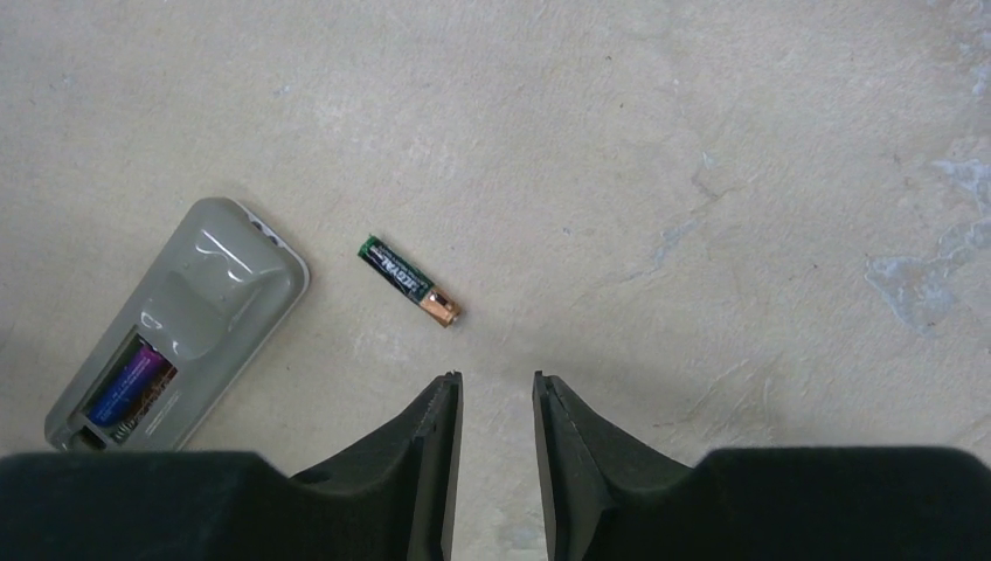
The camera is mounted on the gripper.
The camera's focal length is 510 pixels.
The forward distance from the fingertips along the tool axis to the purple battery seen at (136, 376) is 25 millimetres.
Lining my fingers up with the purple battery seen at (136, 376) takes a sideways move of 140 millimetres to the left.
